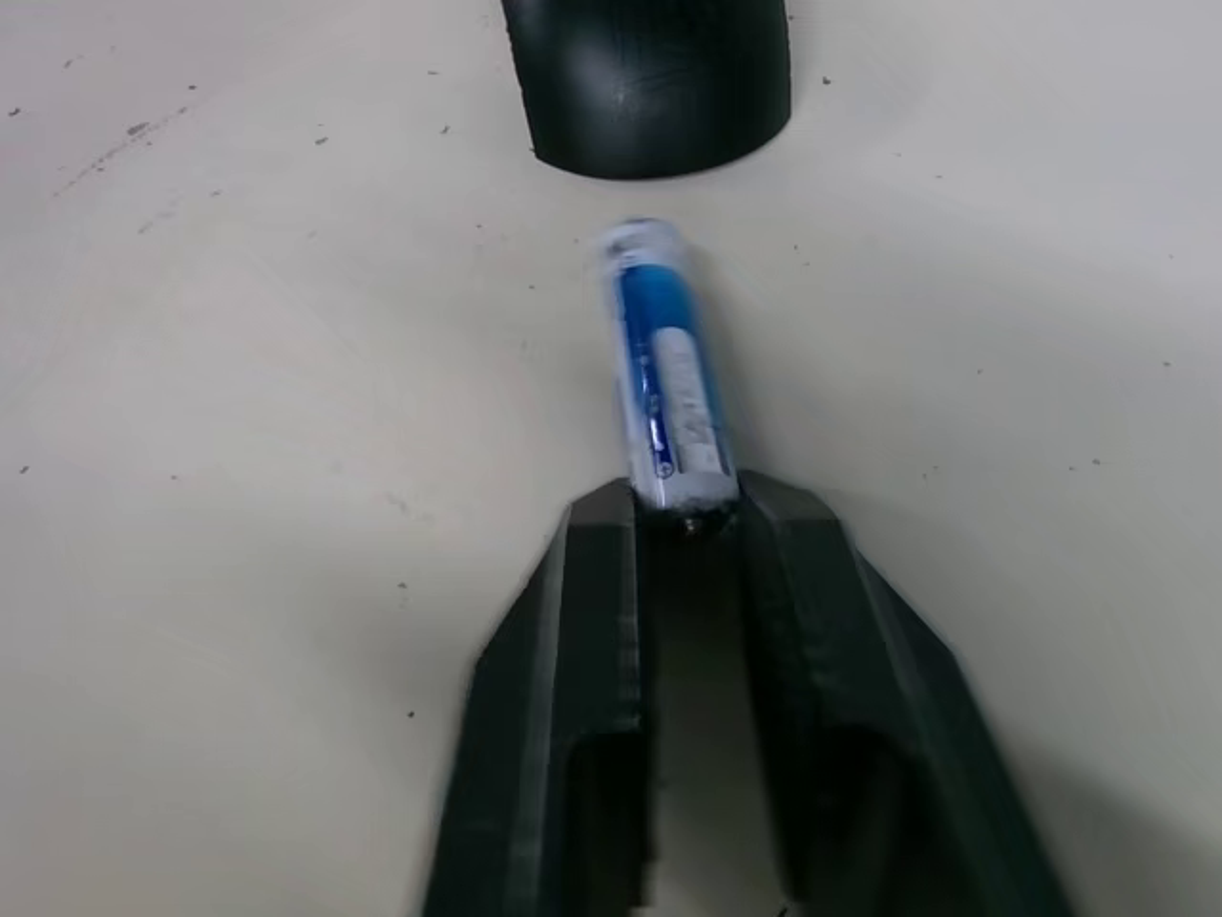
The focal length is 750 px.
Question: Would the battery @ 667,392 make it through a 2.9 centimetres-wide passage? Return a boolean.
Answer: True

